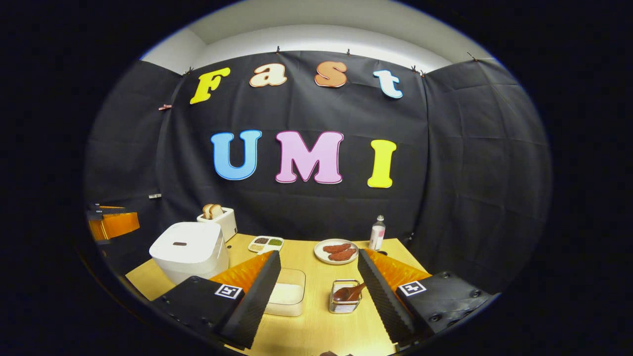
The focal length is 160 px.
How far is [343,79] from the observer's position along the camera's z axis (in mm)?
808

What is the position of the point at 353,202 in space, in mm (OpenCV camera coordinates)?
(209, 136, 912)

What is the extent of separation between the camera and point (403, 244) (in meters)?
0.992

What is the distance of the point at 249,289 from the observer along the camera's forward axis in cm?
6.9

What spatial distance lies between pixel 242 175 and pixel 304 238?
560mm

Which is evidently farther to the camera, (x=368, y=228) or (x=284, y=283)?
(x=368, y=228)

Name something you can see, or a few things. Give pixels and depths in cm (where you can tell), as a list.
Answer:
- white rice cooker (189, 249)
- wire chopstick holder (344, 307)
- wooden table (316, 332)
- small bottle (377, 232): 65.9 cm

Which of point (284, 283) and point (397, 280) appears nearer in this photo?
point (397, 280)

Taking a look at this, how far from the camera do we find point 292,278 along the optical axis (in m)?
0.477

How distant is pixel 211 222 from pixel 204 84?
1.036m

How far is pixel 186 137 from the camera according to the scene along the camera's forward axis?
0.721 m

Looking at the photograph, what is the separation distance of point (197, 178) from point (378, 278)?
1055 millimetres

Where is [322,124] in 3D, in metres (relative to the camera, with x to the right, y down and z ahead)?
(0.025, -0.365, 0.844)

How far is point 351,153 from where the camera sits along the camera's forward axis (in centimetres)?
88.2

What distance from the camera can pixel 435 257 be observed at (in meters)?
0.690

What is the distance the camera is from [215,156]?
790 mm

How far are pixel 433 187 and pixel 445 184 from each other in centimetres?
10.4
